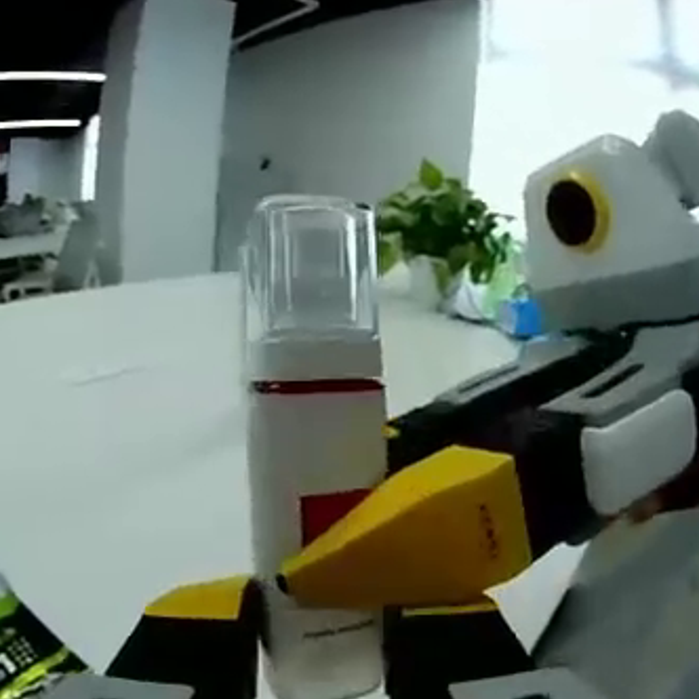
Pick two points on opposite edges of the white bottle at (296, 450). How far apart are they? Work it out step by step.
Physical size ≈ 2.7 cm
Edges: (248, 452), (383, 449)
Apparent size = √((383 − 248)² + (452 − 449)²) = 135 px
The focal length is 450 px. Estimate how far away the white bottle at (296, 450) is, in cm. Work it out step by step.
Depth = focal length × physical size ÷ apparent size = 450 × 2.7 ÷ 135 = 9.0 cm
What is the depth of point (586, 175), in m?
0.114
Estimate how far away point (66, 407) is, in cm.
46.1
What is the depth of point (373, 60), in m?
2.508
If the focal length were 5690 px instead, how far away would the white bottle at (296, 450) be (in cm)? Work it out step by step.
Depth = focal length × physical size ÷ apparent size = 5690 × 2.7 ÷ 135 = 113.8 cm
